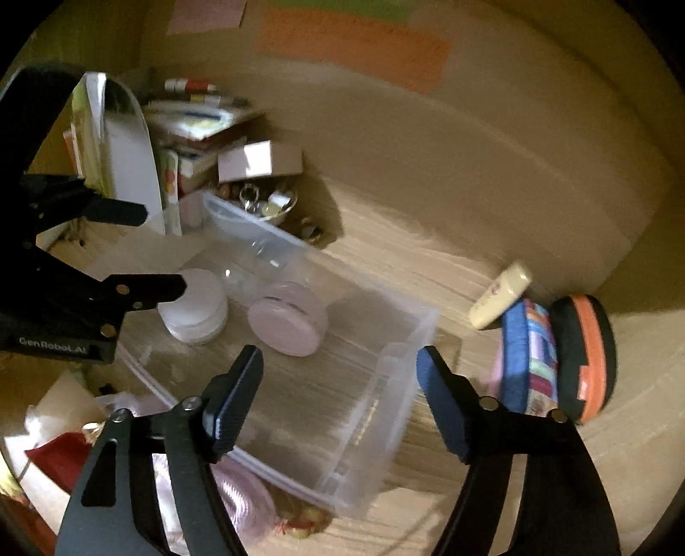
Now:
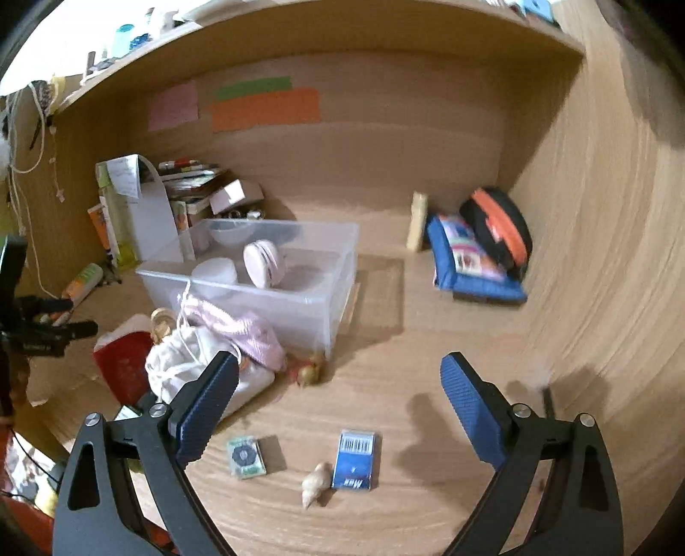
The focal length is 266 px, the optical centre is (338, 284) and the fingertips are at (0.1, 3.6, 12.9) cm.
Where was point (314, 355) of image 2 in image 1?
[315, 509]
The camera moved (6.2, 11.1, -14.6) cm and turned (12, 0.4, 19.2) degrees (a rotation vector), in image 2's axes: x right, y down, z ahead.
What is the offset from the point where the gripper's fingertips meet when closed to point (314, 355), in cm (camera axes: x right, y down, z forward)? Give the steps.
In image 1: (315, 509)
Lens distortion: too large to triangulate
Depth by eye ≈ 24.4 cm
Right of the camera = (x − centre x) × depth ÷ focal length = (314 − 338) × 24.4 ÷ 266 = -2.2 cm
Down from the camera = (y − centre y) × depth ÷ focal length = (355 − 284) × 24.4 ÷ 266 = 6.5 cm
From the fingertips = (right, down, depth) − fingertips = (-2.2, 6.5, 24.4) − (0.1, 3.6, 12.9) = (-2.3, 2.9, 11.5) cm
Between the fingers? no
